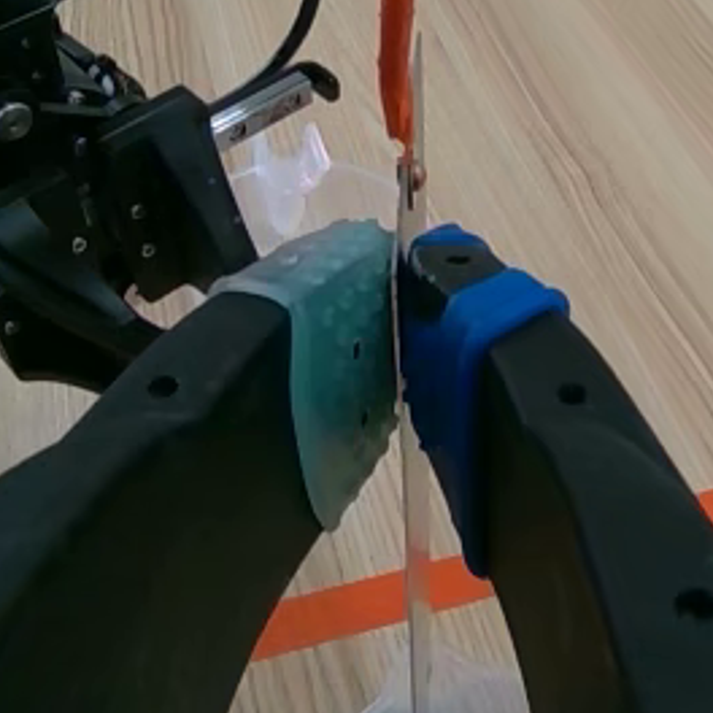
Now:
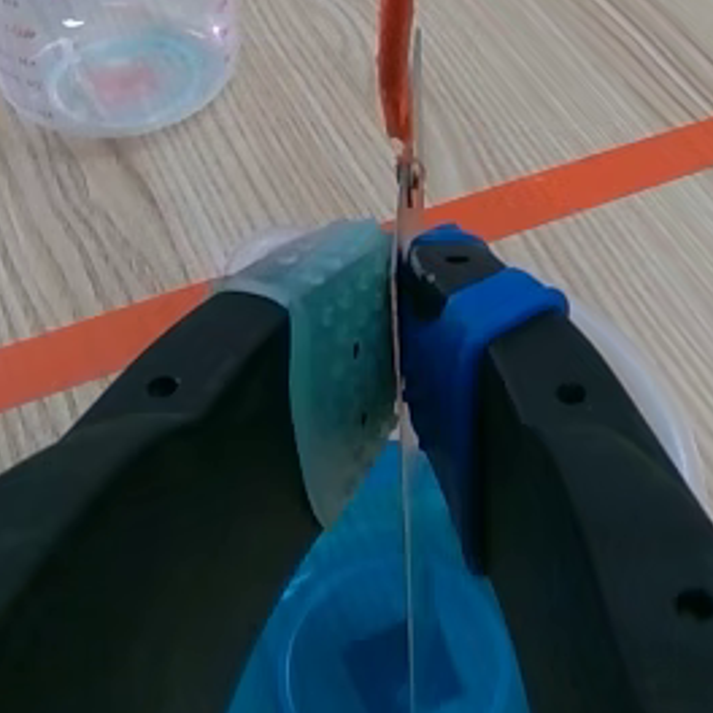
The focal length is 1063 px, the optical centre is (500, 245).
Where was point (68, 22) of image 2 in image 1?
hidden
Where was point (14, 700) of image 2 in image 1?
on the gripper
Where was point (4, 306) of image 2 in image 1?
hidden
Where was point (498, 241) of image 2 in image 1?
hidden
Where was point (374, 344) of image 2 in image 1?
on the gripper
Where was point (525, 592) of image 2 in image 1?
on the gripper
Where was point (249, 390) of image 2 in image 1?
on the gripper
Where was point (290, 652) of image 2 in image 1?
out of view
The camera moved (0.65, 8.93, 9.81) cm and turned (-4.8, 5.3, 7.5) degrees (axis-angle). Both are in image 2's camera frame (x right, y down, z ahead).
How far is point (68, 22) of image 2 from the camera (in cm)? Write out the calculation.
Same point in image 1: hidden, so can't triangulate
Estimated depth ≈ 28.0 cm
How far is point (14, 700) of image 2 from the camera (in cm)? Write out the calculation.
Same point in image 1: it moves with the camera, so can't triangulate
Estimated depth ≈ 6.4 cm
